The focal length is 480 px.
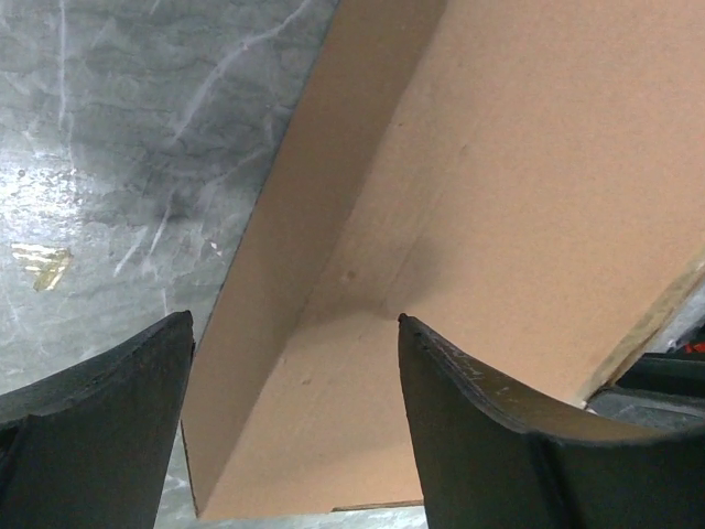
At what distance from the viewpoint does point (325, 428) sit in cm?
17.2

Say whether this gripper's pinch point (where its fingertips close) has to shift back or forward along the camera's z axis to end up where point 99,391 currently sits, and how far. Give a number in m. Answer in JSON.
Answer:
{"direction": "back", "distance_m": 0.066}

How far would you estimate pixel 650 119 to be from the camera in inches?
6.13

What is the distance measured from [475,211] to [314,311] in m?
0.057

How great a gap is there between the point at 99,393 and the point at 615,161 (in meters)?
0.162

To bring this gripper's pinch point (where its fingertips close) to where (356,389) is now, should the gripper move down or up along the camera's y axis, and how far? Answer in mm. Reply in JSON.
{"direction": "down", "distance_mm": 26}

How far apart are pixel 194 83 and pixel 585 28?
116 mm

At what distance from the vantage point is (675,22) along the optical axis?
139 millimetres

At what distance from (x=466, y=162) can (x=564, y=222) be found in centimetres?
5.1

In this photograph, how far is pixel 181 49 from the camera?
148mm

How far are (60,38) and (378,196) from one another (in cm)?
10.5

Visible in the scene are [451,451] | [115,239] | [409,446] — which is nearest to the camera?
[451,451]

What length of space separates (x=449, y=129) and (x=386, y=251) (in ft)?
0.125

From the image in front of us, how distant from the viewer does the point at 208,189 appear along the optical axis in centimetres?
17.5

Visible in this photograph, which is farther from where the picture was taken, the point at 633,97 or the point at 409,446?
the point at 409,446

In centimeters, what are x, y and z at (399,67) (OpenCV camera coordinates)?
(1.2, -5.0, 12.2)

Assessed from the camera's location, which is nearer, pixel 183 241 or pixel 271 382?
pixel 271 382

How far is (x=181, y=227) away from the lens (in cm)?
17.8

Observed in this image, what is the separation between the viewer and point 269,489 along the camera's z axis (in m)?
0.178

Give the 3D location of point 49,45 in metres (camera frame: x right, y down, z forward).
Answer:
(-0.090, -0.065, 0.133)

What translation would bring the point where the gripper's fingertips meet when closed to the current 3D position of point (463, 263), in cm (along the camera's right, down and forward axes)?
(5.4, -1.9, 0.9)

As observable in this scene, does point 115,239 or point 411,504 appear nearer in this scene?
point 115,239

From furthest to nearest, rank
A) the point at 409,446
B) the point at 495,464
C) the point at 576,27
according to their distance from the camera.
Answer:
the point at 409,446 > the point at 576,27 > the point at 495,464

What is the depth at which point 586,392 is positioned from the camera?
9.48 inches

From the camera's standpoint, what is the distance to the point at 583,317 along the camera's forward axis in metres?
0.203

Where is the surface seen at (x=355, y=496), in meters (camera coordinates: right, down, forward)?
(0.001, 0.100, 0.204)

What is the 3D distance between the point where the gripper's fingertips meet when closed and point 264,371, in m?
0.020
